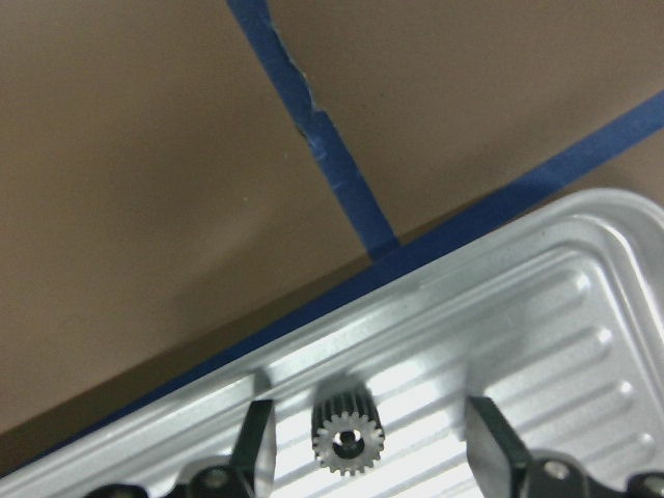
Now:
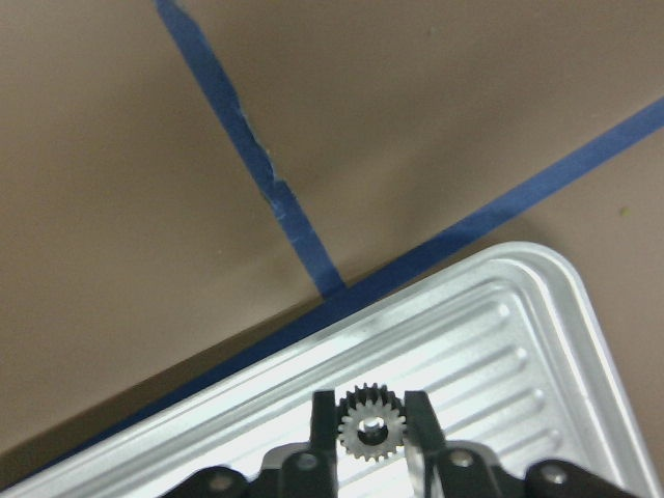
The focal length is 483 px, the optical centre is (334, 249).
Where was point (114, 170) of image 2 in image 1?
[119, 99]
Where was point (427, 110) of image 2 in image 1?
[503, 23]
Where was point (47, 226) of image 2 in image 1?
[38, 168]
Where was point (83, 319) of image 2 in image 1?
[80, 281]
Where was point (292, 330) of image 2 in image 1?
[332, 299]
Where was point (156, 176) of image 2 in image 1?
[168, 106]
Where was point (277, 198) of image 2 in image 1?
[316, 133]
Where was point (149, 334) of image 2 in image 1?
[160, 301]
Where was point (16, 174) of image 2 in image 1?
[2, 104]
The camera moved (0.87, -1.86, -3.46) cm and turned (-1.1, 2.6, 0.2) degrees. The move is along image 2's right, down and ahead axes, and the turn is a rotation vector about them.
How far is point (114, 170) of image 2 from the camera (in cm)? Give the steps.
Match in image 1: (119, 99)
Lens distortion: small
Without the rotation = (119, 99) rotated by (1.1, -2.6, -0.2) degrees = (90, 86)
Disparity in y = 86 - 170 = -84 px
Pixels from centre = 86 - 249 = -163 px
Depth = (focal length * move down - pixels from centre * move ahead) / disparity = (483 * (-1.86) - (-163) * (-3.46)) / (-84) = (-898.38 - 563.98) / (-84) = -1462.36 / (-84) = 17.4 cm
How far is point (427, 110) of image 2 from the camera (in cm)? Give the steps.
Match in image 1: (503, 23)
Lens distortion: small
Without the rotation = (503, 23) rotated by (1.1, -2.6, -0.2) degrees = (479, 14)
Disparity in y = 14 - 110 = -96 px
Pixels from centre = 14 - 249 = -235 px
Depth = (focal length * move down - pixels from centre * move ahead) / disparity = (483 * (-1.86) - (-235) * (-3.46)) / (-96) = (-898.38 - 813.1) / (-96) = -1711.48 / (-96) = 17.8 cm
